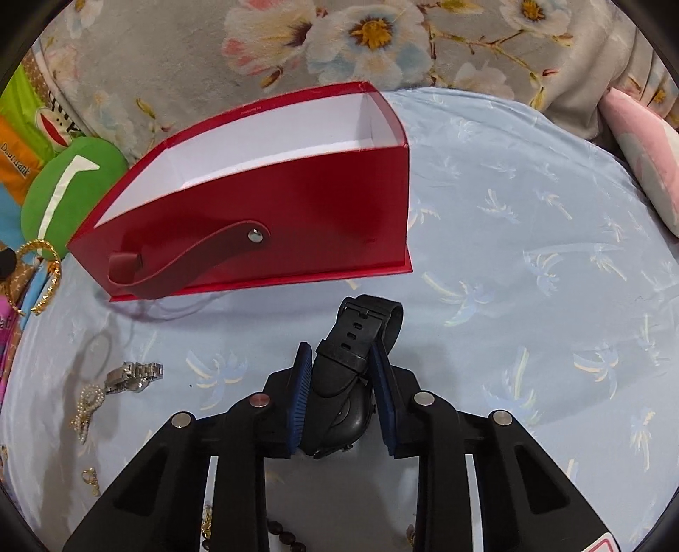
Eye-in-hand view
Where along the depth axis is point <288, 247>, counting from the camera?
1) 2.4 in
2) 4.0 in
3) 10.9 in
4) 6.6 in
4
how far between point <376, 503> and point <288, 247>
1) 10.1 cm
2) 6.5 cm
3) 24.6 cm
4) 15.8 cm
4
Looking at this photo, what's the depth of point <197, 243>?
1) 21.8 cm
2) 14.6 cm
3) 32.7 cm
2
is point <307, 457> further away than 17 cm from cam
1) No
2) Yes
1
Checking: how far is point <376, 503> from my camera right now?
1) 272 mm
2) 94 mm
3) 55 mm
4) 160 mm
2
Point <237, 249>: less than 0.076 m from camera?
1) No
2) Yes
1
